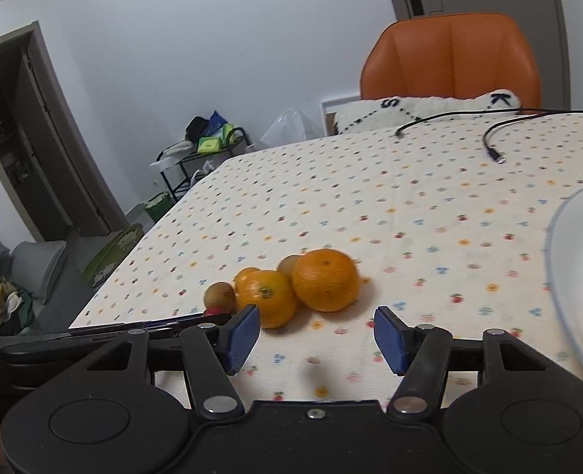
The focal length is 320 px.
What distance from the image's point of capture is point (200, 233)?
368 millimetres

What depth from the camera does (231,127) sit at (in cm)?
177.5

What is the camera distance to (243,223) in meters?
0.350

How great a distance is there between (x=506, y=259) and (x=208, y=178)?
453mm

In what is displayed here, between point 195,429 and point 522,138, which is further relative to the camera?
point 522,138

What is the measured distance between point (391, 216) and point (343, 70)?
148.3cm

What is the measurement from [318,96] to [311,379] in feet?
5.490

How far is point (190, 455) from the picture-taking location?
0.143 feet

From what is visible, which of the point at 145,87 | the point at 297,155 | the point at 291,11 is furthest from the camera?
the point at 145,87

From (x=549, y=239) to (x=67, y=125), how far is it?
2.861 meters

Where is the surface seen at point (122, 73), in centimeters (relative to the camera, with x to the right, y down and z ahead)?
(-123.3, -115.0, 186.6)

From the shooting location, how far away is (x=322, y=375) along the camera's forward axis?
0.173 m

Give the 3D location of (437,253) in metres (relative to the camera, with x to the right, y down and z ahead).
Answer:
(0.105, 0.012, 0.217)

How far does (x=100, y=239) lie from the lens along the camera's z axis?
260.7 centimetres

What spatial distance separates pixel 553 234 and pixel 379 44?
790 millimetres

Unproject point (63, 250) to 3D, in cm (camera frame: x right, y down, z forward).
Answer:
(-109.2, 6.5, 126.7)

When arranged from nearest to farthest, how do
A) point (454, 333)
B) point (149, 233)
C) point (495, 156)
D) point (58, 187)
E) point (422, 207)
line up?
1. point (454, 333)
2. point (422, 207)
3. point (495, 156)
4. point (149, 233)
5. point (58, 187)

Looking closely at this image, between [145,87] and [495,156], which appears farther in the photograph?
[145,87]

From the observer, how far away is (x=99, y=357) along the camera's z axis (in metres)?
0.072

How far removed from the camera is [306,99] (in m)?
1.648

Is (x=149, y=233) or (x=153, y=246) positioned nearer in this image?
(x=153, y=246)

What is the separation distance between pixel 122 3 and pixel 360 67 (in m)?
1.656

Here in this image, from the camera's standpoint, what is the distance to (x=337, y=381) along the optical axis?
166 millimetres
